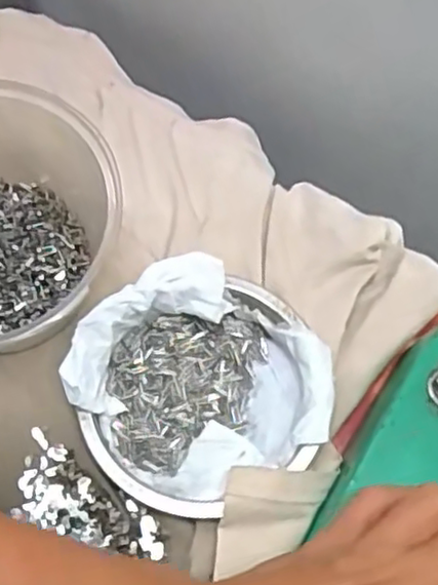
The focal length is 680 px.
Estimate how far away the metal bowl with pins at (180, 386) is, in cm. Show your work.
Opposite edges: (150, 265), (299, 469)
True size: about 13.0 cm
Apparent size = sqrt((299 - 150)^2 + (469 - 265)^2) = 253 px
Depth = focal length * true size / apparent size = 680 * 13.0 / 253 = 34.9 cm
